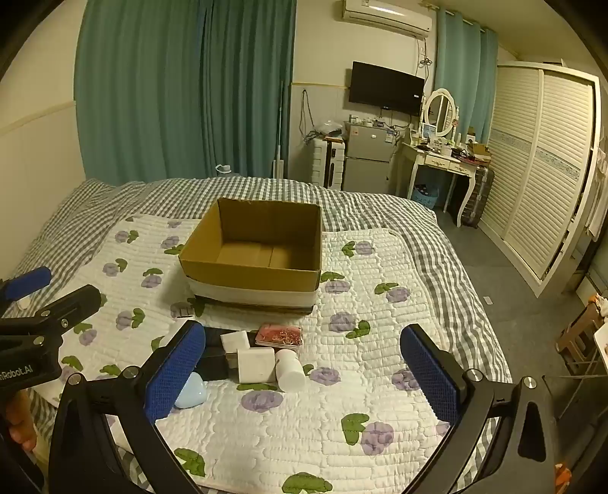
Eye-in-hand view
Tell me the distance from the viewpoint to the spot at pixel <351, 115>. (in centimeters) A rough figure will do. Looks like 194 cm.
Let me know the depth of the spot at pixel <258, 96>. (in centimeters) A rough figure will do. I'd estimate 192 cm.
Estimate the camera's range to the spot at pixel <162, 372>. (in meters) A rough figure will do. 0.06 m.
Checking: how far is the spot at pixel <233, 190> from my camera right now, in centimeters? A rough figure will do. Somewhere near 68 cm.
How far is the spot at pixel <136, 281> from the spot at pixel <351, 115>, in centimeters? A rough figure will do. They're about 223 cm apart.
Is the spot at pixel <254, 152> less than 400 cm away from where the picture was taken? Yes
